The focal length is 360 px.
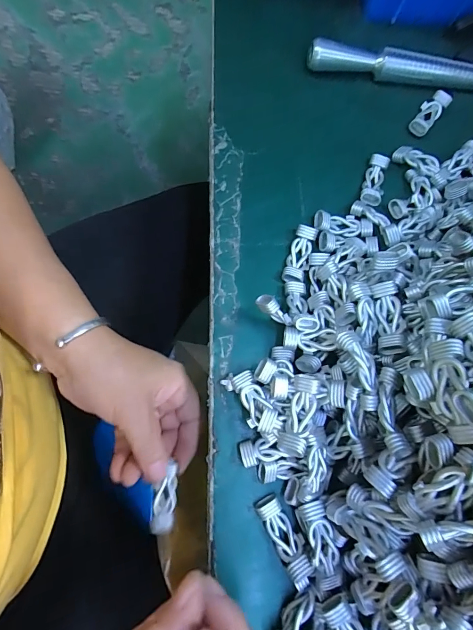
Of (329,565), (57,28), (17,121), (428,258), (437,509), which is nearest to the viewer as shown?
(437,509)

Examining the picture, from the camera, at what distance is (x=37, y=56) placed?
124.8cm

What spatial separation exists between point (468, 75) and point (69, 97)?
1.25m

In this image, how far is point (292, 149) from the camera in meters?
0.29

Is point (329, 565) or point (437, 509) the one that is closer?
point (437, 509)

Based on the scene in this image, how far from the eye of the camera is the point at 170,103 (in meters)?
1.18

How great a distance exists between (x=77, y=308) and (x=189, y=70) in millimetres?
1253

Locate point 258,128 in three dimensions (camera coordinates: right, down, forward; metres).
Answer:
(0.018, -0.152, 0.293)

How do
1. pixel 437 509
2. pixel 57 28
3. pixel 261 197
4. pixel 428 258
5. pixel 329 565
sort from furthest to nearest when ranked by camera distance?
pixel 57 28 > pixel 261 197 > pixel 428 258 > pixel 329 565 > pixel 437 509

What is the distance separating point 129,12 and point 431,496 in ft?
5.51

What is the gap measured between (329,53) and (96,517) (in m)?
0.50

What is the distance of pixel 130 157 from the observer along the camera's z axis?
109.7 cm

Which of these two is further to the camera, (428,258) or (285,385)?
(428,258)

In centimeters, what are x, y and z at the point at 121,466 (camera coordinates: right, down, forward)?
(-8.2, 10.9, 25.8)

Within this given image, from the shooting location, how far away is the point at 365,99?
311mm

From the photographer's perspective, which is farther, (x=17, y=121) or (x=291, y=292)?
(x=17, y=121)

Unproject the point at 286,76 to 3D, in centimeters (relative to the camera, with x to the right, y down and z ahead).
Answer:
(4.4, -20.7, 31.3)

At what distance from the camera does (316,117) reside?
30.5cm

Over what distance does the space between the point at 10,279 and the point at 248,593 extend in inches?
9.73

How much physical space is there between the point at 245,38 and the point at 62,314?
294 millimetres

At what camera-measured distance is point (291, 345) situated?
23.6 cm

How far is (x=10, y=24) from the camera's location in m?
1.25

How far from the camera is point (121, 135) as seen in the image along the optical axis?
1126 mm
